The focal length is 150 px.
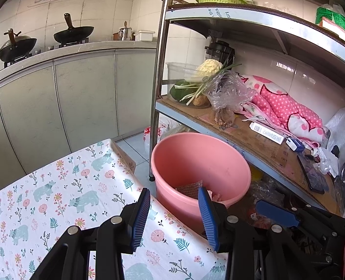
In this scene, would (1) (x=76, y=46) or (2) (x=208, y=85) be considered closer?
(2) (x=208, y=85)

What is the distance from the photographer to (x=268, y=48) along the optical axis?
519mm

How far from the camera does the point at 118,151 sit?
37.7cm

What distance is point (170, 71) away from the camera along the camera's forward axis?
0.528m

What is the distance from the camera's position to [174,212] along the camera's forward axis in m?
0.287

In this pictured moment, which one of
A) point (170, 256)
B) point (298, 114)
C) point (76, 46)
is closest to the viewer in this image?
point (170, 256)

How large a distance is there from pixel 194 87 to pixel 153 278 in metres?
0.556

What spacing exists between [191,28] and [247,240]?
2.446ft

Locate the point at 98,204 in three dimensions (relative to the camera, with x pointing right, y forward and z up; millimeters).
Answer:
(-139, 238, -118)

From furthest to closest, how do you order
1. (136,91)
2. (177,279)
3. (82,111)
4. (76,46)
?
(136,91) → (82,111) → (76,46) → (177,279)

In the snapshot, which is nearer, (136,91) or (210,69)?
(210,69)

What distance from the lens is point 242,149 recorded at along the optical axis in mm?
409

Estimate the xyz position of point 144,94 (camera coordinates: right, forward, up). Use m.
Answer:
(-0.219, 1.129, 0.358)

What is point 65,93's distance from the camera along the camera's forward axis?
69.4 cm

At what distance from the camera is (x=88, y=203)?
23.6 cm

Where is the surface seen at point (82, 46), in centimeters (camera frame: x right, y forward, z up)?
(-50.2, 61.6, 54.2)

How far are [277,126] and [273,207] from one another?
20.39 inches

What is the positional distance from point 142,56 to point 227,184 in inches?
38.54

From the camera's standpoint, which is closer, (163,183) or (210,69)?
(163,183)

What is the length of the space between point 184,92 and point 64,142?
822mm

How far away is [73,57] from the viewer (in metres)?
0.623

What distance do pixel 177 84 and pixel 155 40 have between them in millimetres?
687

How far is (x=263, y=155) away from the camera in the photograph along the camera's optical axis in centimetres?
36.5
